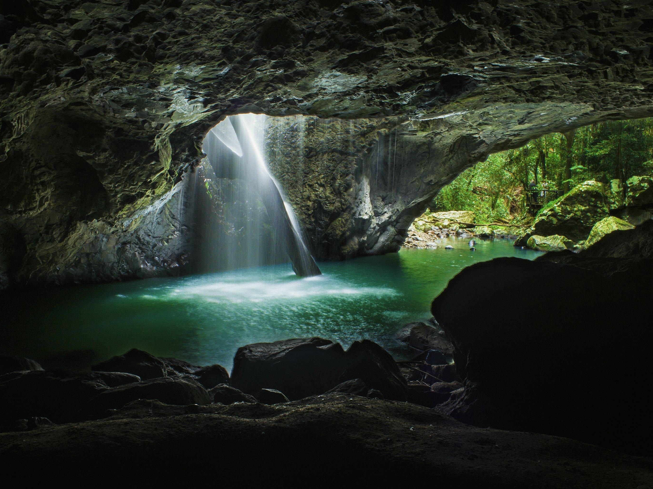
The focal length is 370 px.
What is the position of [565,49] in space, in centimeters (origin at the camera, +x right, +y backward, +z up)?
(247, -382, 203)

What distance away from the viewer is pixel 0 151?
398 cm

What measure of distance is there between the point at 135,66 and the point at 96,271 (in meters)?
6.95

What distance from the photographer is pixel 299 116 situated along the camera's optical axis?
1241cm

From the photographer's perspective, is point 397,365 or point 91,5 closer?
point 91,5

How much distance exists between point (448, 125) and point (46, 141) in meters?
9.16

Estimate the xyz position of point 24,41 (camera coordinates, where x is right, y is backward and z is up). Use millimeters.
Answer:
(-2423, -3073, 1634)

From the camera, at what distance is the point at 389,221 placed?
14552 mm

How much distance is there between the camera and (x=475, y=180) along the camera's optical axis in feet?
98.5

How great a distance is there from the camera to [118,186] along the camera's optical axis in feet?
21.6

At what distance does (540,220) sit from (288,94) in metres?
18.5

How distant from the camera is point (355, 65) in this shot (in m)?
4.41

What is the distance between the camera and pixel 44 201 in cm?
607

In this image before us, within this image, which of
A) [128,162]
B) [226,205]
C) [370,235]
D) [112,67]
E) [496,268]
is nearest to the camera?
[496,268]

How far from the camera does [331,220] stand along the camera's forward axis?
43.1 feet

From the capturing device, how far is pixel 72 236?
7.32 meters

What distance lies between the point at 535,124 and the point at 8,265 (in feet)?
38.0

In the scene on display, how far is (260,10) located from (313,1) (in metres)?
0.46

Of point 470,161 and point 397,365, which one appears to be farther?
point 470,161

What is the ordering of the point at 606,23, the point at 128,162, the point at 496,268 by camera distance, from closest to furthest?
1. the point at 496,268
2. the point at 606,23
3. the point at 128,162

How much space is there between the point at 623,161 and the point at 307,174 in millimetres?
20438

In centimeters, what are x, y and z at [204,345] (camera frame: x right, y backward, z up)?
(-179, -558, -149)

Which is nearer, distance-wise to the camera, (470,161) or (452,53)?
(452,53)
